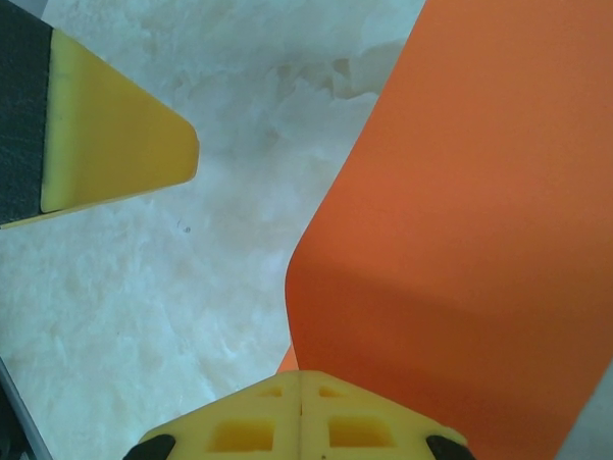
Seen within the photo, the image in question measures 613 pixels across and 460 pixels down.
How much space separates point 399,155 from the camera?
0.532 feet

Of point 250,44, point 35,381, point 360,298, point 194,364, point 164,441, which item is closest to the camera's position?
point 164,441

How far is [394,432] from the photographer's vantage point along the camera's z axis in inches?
2.54

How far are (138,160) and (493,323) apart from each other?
113mm

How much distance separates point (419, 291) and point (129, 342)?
0.178 metres

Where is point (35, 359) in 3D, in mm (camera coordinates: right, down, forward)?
(-205, 98, 294)

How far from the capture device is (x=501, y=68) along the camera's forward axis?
144mm

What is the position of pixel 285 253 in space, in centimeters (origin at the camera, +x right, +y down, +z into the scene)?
(-1.0, 1.1, 18.3)

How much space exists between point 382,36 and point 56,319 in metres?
0.288

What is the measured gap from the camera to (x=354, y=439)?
7.1cm

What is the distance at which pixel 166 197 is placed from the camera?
0.246 metres

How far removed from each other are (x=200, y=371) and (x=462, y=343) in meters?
0.126

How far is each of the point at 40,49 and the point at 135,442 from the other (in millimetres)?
209

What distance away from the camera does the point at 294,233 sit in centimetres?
18.3

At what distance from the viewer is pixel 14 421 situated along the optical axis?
0.932 feet

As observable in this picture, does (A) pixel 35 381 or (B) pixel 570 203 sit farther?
(A) pixel 35 381

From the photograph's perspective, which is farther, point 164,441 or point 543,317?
point 543,317

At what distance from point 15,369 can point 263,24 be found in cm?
31.7

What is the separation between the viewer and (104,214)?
28.5 centimetres

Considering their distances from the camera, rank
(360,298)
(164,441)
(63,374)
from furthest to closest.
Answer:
(63,374) > (360,298) > (164,441)

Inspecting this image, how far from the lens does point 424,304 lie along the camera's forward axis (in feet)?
0.458

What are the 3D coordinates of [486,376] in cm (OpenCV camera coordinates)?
(5.6, 4.6, 12.5)
